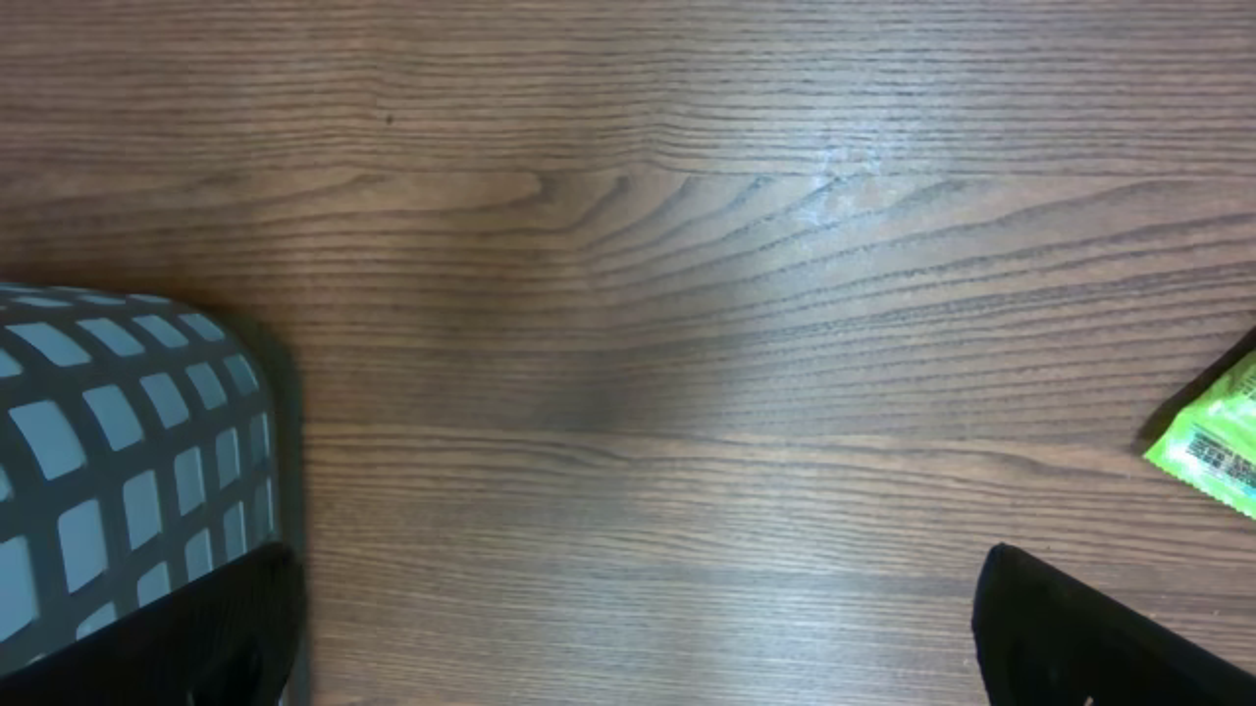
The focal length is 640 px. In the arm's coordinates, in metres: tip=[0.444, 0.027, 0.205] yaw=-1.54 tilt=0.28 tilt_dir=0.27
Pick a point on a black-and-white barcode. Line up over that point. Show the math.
Black-and-white barcode: at (1219, 457)
Spot straight below the gripper: (659, 345)
Gap right in the picture ≈ 0.241 m
Gap up in the picture ≈ -0.039 m
Picture right, in the arm's axes = (cos(yaw), sin(yaw)) = (cos(-1.54), sin(-1.54)) = (0.031, -1.000)
Picture up, in the arm's axes = (-sin(yaw), cos(yaw)) = (1.000, 0.031)
Move = gap right × picture right + gap up × picture up = 0.241 × (0.031, -1.000) + (-0.039) × (1.000, 0.031) = (-0.032, -0.242) m
New position = tip + move = (0.444, 0.027) + (-0.032, -0.242) = (0.412, -0.215) m
Length of the move = √((-0.032)² + (-0.242)²) = 0.244 m
Lined up before the move (within 0.02 m)? 0.244 ≥ 0.02, so no
